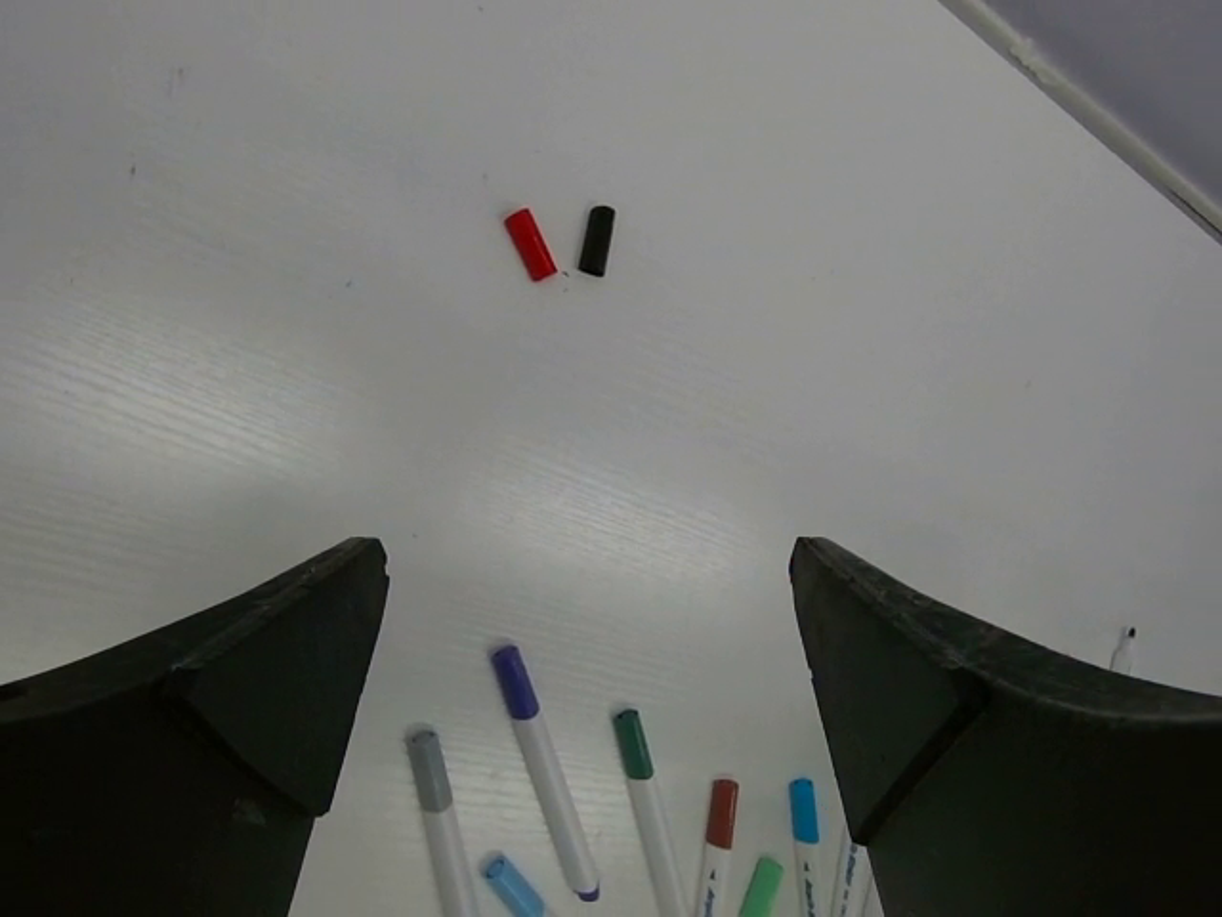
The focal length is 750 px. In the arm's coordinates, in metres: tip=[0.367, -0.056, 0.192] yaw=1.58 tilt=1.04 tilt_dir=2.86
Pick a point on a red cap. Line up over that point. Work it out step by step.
Red cap: pixel (531, 241)
Spot straight below the gripper: (415, 539)
Gap right in the picture ≈ 0.045 m
Gap up in the picture ≈ 0.129 m
Picture right, in the arm's axes = (cos(yaw), sin(yaw)) = (cos(1.58), sin(1.58)) = (-0.009, 1.000)
Picture up, in the arm's axes = (-sin(yaw), cos(yaw)) = (-1.000, -0.009)
Move = gap right × picture right + gap up × picture up = 0.045 × (-0.009, 1.000) + 0.129 × (-1.000, -0.009) = (-0.129, 0.044) m
New position = tip + move = (0.367, -0.056) + (-0.129, 0.044) = (0.238, -0.012) m
Length of the move = √((-0.129)² + 0.044²) = 0.136 m
Lined up before the move (within 0.02 m)? 0.136 ≥ 0.02, so no
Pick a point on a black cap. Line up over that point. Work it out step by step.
Black cap: pixel (596, 237)
Spot straight below the gripper: (415, 539)
Gap right in the picture ≈ 0.077 m
Gap up in the picture ≈ 0.136 m
Picture right, in the arm's axes = (cos(yaw), sin(yaw)) = (cos(1.58), sin(1.58)) = (-0.009, 1.000)
Picture up, in the arm's axes = (-sin(yaw), cos(yaw)) = (-1.000, -0.009)
Move = gap right × picture right + gap up × picture up = 0.077 × (-0.009, 1.000) + 0.136 × (-1.000, -0.009) = (-0.137, 0.076) m
New position = tip + move = (0.367, -0.056) + (-0.137, 0.076) = (0.230, 0.020) m
Length of the move = √((-0.137)² + 0.076²) = 0.157 m
Lined up before the move (within 0.02 m)? 0.157 ≥ 0.02, so no
